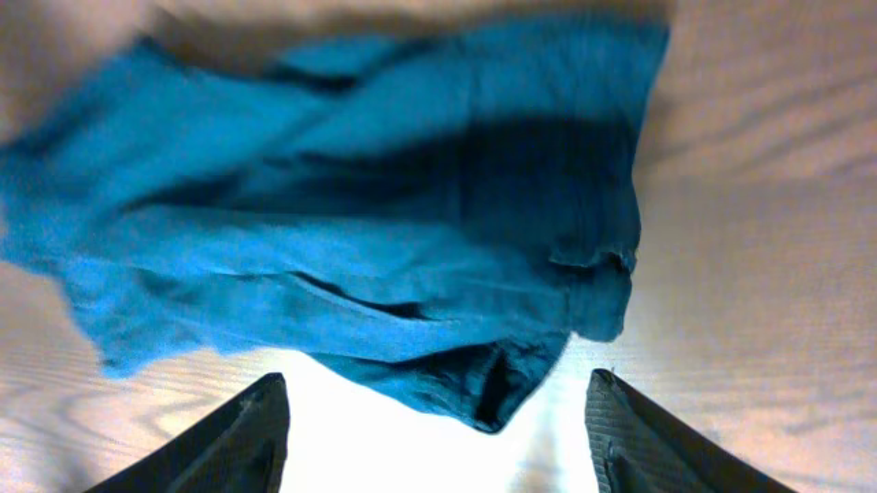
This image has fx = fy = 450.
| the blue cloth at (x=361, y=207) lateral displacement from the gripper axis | left 0.042 m |
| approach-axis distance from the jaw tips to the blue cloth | 0.163 m |
